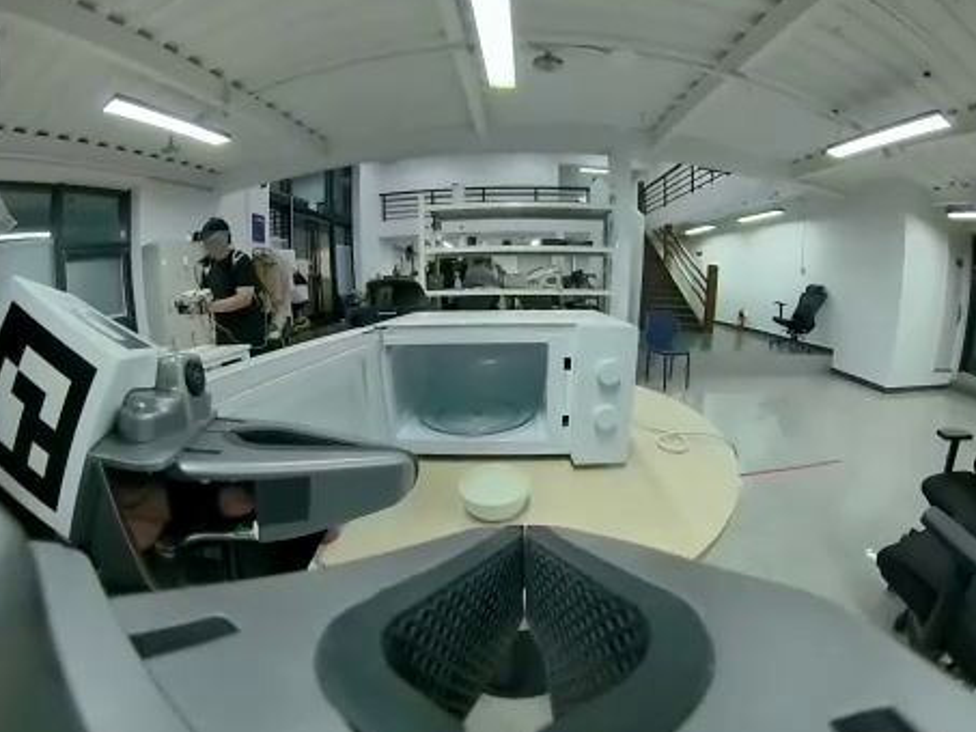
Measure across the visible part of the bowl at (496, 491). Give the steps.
Actual span ~ 9.6 cm
Edge pixels: (459, 494), (528, 494)
Apparent span = 528 - 459 = 69 px
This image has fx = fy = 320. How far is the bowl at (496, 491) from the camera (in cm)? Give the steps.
Depth = focal length * actual span / apparent span = 320 * 9.6 / 69 = 44.5 cm
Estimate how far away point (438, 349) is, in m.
0.784
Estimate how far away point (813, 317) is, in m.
4.014
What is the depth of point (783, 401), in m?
2.968
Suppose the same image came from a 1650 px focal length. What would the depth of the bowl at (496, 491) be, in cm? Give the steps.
Depth = focal length * actual span / apparent span = 1650 * 9.6 / 69 = 229.6 cm
